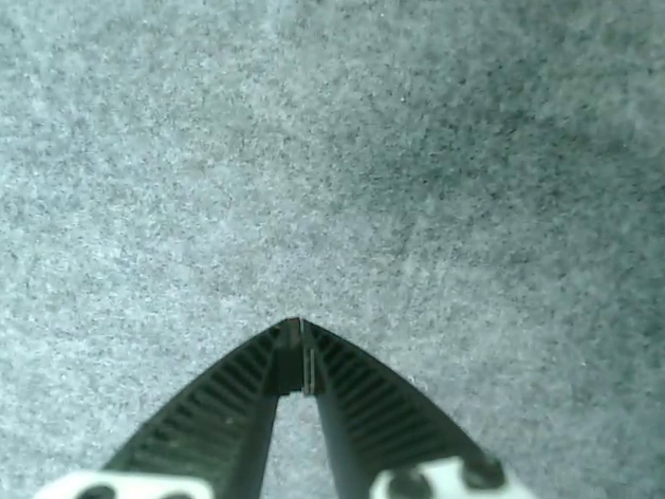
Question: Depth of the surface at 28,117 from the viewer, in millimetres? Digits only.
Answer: 164

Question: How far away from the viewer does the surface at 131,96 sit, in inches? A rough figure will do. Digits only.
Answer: 6

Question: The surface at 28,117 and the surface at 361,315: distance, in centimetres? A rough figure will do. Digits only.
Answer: 14

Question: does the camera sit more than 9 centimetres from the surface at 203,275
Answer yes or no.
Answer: yes

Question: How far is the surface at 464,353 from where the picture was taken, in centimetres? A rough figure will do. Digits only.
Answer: 19

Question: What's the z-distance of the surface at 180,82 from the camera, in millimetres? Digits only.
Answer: 159

